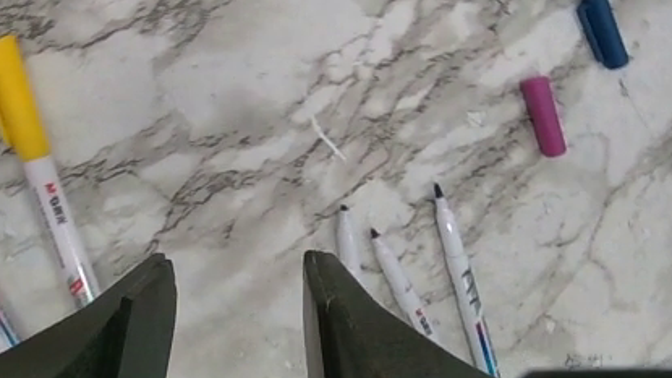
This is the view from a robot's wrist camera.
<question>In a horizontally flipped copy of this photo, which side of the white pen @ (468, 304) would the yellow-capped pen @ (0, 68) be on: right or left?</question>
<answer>Right.</answer>
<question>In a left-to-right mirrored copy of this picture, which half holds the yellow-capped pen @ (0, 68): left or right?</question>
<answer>Right.</answer>
